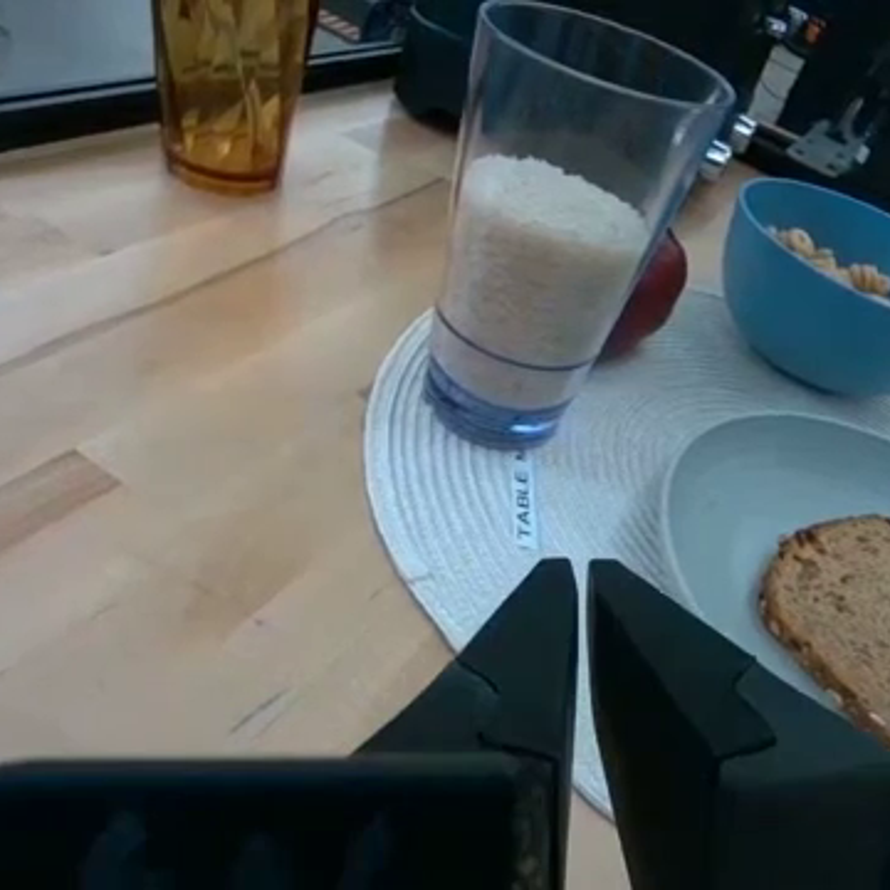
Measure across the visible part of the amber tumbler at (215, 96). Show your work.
Physical size ≈ 6.8 cm
Edge pixels: (159, 96), (297, 96)
Size in the image = 297 - 159 = 138 px
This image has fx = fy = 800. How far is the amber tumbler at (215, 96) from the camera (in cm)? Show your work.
Depth = focal length × physical size / size in the image = 800 × 6.8 / 138 = 39.4 cm
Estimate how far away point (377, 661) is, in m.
0.235
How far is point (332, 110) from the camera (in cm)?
54.2
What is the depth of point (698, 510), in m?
0.314
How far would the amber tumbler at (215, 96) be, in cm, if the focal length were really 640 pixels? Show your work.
Depth = focal length × physical size / size in the image = 640 × 6.8 / 138 = 31.5 cm
